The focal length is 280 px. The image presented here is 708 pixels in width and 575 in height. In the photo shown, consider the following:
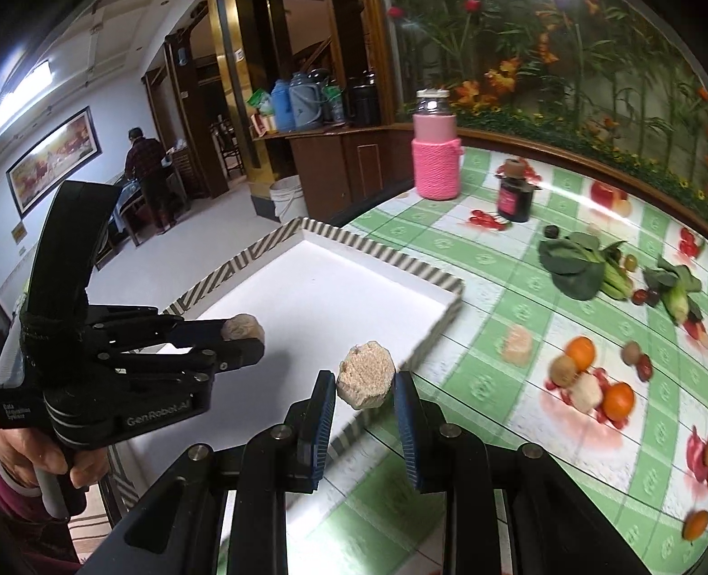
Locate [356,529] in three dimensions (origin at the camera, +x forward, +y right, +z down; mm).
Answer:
(124, 0, 149)

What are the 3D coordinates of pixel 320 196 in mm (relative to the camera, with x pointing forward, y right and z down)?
(1655, -209, -564)

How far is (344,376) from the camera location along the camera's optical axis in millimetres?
120

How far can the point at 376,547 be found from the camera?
0.113 metres

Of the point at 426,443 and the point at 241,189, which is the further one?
the point at 241,189

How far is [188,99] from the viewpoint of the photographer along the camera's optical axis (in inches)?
95.15

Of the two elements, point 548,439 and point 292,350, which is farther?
point 292,350

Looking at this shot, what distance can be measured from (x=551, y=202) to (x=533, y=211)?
2.38 inches

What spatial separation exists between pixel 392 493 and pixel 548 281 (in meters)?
0.272

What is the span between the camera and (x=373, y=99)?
117.2 cm

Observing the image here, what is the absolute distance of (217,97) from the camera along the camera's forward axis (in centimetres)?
337.2

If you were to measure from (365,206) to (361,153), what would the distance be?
42.48 inches

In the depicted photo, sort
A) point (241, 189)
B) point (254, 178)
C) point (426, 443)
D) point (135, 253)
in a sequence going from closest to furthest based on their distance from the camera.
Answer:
point (426, 443) < point (254, 178) < point (135, 253) < point (241, 189)

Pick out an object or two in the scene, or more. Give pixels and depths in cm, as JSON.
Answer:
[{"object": "pale faceted fruit", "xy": [365, 374], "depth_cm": 12.0}, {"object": "person", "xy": [147, 175], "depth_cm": 243.0}]

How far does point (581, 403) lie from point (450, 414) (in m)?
0.110

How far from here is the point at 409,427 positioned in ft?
0.264

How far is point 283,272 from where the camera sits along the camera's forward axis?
334 millimetres

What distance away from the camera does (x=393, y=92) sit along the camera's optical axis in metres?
1.135
